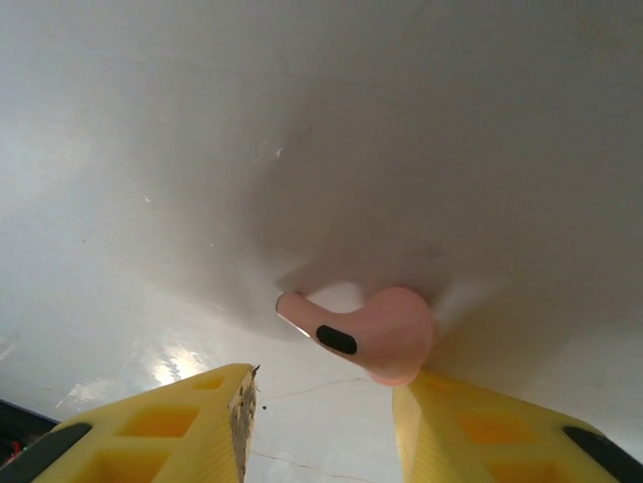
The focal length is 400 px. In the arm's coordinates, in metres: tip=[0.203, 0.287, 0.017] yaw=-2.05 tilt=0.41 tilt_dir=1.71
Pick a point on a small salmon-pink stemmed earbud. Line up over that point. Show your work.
Small salmon-pink stemmed earbud: at (387, 336)
Spot straight below the gripper: (334, 360)
Error right in the picture ≈ 0.013 m
Error up in the picture ≈ 0.028 m
Picture right, in the arm's axes = (cos(yaw), sin(yaw)) = (cos(-2.05), sin(-2.05)) = (-0.461, -0.887)
Picture up, in the arm's axes = (-sin(yaw), cos(yaw)) = (0.887, -0.461)
Move = error right · picture right + error up · picture up = 0.013 · (-0.461, -0.887) + 0.028 · (0.887, -0.461) = (0.019, -0.024) m
Goal = tip + move = (0.203, 0.287) + (0.019, -0.024) = (0.222, 0.263) m
Length of the move = √(0.019² + (-0.024)²) = 0.031 m
Lined up before the move (within 0.02 m)? 0.031 ≥ 0.02, so no
